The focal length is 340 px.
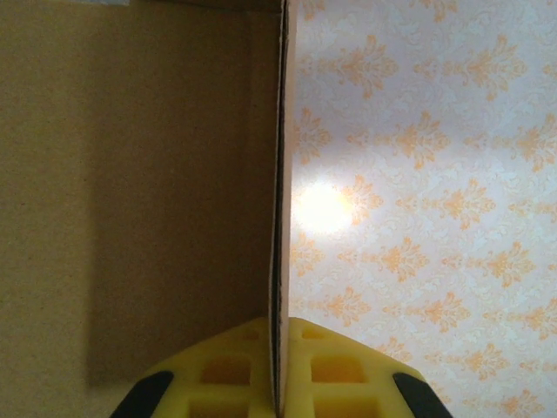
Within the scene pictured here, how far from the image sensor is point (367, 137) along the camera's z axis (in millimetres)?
365

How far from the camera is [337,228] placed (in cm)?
40.2

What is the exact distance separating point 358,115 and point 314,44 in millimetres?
83

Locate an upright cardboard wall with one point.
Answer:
(131, 174)

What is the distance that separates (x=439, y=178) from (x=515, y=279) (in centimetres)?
16.2

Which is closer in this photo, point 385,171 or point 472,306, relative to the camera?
point 385,171

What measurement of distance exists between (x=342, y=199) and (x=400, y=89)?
13.1cm

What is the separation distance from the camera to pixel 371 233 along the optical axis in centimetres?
40.0

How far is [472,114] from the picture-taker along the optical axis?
0.348 meters

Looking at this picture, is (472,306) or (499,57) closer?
(499,57)

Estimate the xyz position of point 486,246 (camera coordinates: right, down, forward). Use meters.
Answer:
(0.237, 0.046, 0.392)

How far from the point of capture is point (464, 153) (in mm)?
361

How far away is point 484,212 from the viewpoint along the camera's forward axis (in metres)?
0.380

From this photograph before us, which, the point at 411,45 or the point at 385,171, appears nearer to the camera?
the point at 411,45

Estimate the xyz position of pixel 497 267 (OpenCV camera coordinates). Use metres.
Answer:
(0.255, 0.073, 0.400)

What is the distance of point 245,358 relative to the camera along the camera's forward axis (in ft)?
0.236

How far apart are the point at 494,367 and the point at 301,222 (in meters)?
0.326

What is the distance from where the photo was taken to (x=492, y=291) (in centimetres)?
41.0
